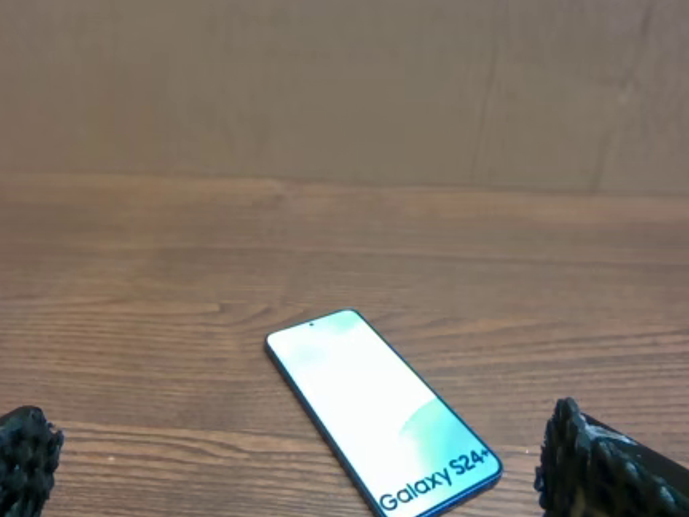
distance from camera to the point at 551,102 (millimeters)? Estimated at 586 mm.
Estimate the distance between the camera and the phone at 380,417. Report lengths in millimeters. The phone at 380,417 sits about 308 mm away.
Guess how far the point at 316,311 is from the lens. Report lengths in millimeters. I'd say 403 mm.
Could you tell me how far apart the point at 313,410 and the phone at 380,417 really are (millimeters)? Close to 40 mm.
